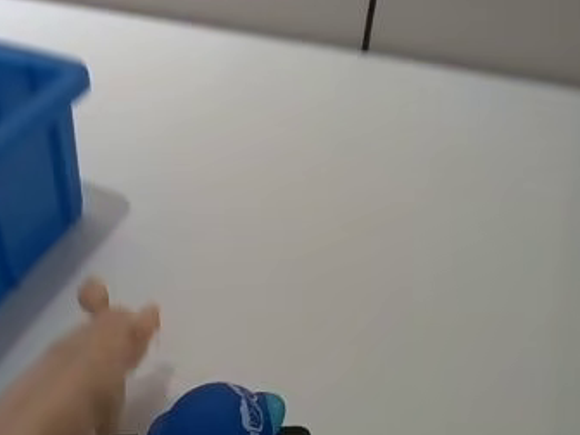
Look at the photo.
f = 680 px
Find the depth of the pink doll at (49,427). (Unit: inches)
6.7 in

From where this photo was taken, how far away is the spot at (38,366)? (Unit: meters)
0.187 m

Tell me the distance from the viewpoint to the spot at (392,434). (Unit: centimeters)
23.7 cm

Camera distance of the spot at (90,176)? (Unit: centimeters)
34.3 cm

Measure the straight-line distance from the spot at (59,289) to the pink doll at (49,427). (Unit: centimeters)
11.5 cm

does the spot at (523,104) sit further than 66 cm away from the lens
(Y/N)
N

